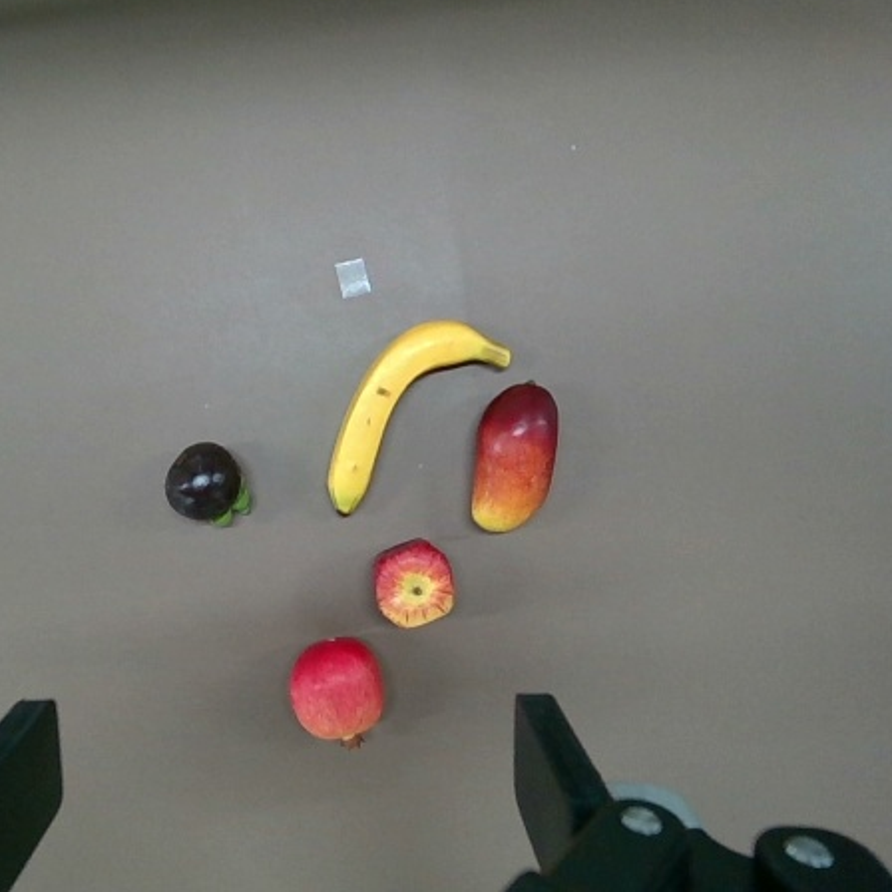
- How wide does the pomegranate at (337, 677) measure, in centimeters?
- Roughly 7.2 cm
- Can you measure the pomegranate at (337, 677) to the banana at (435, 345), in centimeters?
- Roughly 27.3 cm
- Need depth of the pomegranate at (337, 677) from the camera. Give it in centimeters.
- Roughly 59.9 cm
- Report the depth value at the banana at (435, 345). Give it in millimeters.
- Roughly 621 mm
